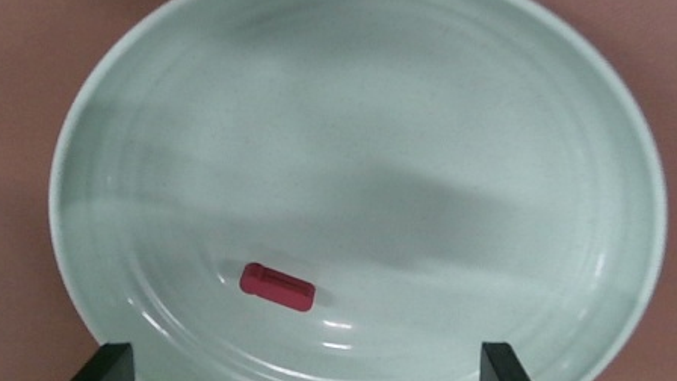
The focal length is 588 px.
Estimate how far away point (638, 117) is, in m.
0.165
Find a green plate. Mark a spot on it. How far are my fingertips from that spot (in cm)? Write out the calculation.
Where the fingertips would meet: pixel (309, 354), depth ≈ 16.4 cm
Green plate: pixel (494, 67), depth ≈ 18.4 cm
Forward = object depth - fingertip depth = 18.4 - 16.4 = 2.0 cm
Right of the fingertips ≈ 5.7 cm
Down from the fingertips ≈ -8.3 cm
Distance = √(forward² + right² + down²) = √(2.0² + 5.7² + (-8.3)²) = 10.3 cm
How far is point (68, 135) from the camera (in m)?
0.175
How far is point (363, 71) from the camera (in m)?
0.188
